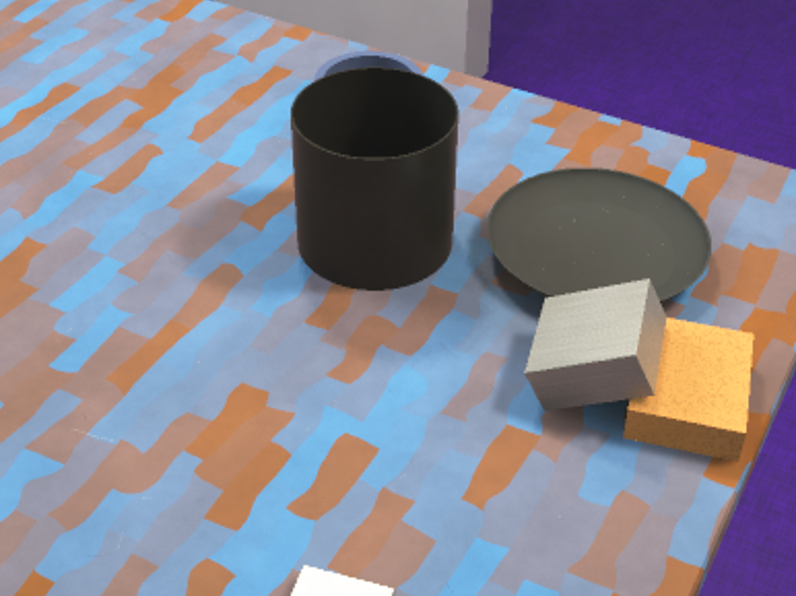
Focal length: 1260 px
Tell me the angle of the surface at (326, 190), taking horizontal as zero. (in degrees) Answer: 90
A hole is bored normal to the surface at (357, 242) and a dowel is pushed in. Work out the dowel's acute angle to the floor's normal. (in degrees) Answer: 90
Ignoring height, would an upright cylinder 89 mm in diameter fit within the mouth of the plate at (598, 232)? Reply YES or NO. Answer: YES
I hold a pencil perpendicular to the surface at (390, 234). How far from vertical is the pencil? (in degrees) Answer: 90
